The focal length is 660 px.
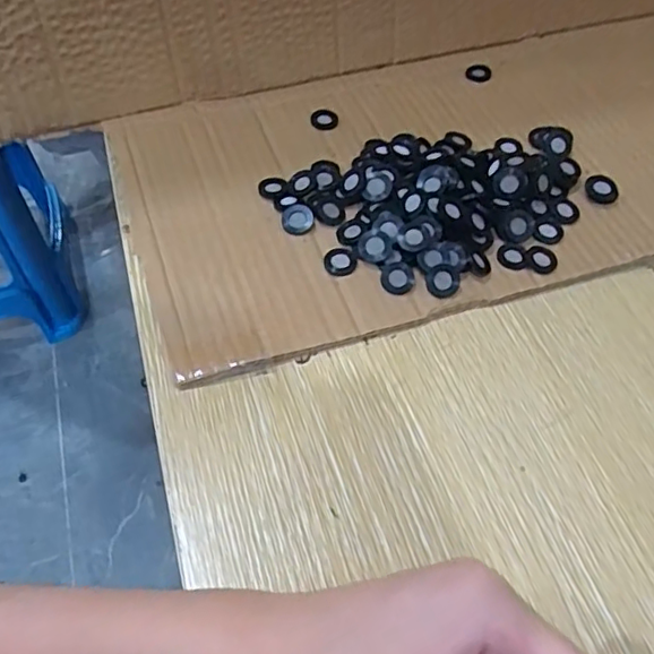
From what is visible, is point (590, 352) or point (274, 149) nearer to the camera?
point (590, 352)

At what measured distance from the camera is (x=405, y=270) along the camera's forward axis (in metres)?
0.369

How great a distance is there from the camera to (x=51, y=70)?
423mm

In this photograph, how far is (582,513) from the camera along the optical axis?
301 mm

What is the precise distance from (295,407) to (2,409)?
0.992 metres

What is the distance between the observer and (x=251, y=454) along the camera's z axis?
307 millimetres

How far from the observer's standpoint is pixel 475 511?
0.298 metres

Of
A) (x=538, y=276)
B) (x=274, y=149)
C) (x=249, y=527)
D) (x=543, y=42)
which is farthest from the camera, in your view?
(x=543, y=42)

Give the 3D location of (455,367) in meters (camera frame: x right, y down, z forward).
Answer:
(0.068, 0.021, 0.346)

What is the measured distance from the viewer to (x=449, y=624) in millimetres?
200

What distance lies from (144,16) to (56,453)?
2.842ft

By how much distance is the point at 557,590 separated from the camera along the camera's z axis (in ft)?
0.916

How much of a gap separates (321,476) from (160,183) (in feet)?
0.726

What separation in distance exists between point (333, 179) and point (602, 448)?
219mm

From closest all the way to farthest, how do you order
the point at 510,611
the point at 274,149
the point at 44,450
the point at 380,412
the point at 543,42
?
1. the point at 510,611
2. the point at 380,412
3. the point at 274,149
4. the point at 543,42
5. the point at 44,450

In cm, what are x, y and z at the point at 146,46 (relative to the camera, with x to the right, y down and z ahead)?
(-12.0, -18.7, 43.7)

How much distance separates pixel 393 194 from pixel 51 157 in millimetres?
1120

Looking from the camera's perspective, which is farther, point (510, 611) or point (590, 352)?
point (590, 352)

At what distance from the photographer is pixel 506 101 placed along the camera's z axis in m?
0.476

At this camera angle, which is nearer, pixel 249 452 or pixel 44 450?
pixel 249 452

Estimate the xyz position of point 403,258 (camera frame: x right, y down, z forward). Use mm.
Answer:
(43, -39, 373)

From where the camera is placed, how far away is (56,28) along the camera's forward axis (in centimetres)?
40.9

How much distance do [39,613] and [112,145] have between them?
302 mm
